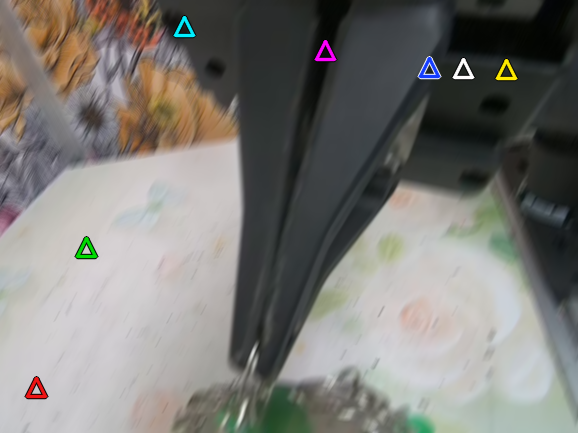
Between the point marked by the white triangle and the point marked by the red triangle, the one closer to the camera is the point marked by the white triangle.
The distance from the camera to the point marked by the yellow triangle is 105 mm.
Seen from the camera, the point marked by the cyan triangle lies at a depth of 111 mm.
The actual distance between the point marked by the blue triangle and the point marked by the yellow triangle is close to 29 mm.
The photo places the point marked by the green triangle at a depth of 511 mm.
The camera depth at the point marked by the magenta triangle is 95 mm.
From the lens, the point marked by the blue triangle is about 87 mm away.
